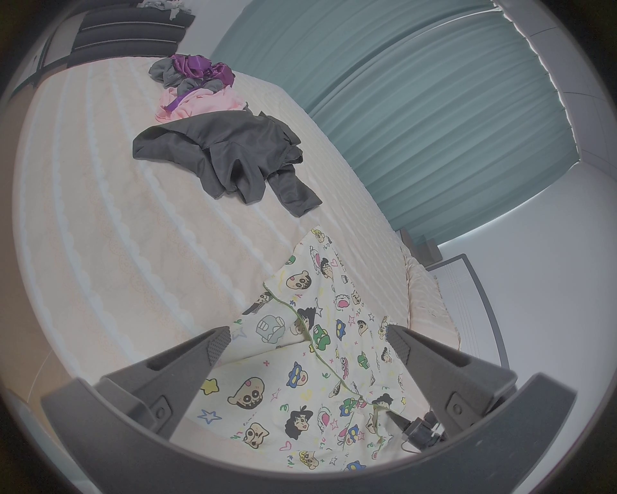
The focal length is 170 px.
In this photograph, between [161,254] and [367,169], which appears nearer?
[161,254]

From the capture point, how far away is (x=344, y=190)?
0.770 m

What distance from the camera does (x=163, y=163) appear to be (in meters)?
0.216

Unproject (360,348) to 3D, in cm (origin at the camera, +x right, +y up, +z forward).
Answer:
(13.2, -25.3, 36.6)

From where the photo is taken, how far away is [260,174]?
1.045ft

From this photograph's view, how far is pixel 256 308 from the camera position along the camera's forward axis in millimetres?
242

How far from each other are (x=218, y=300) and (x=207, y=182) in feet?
0.664

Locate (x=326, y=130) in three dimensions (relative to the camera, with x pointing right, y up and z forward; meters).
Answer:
(0.166, 1.036, 1.297)

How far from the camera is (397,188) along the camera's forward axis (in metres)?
1.344

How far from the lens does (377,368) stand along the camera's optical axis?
0.368 metres

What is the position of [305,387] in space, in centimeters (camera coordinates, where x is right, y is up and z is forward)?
(-0.4, -23.8, 23.1)

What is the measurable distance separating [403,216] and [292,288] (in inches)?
61.83

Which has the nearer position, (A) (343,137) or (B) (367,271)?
(B) (367,271)

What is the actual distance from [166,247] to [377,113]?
1.594 metres

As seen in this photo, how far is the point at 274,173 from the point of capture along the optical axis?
39.9 centimetres

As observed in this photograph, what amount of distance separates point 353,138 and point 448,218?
46.33 inches

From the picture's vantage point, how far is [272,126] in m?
0.358

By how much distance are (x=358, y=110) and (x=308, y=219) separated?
1313 mm

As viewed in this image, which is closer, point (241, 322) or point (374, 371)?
point (241, 322)

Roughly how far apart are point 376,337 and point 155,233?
21.81 inches

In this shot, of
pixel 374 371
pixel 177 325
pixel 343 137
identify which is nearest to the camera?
pixel 177 325

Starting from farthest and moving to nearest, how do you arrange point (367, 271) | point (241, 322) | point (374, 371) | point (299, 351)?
point (367, 271), point (374, 371), point (299, 351), point (241, 322)

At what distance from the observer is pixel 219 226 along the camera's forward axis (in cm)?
25.9
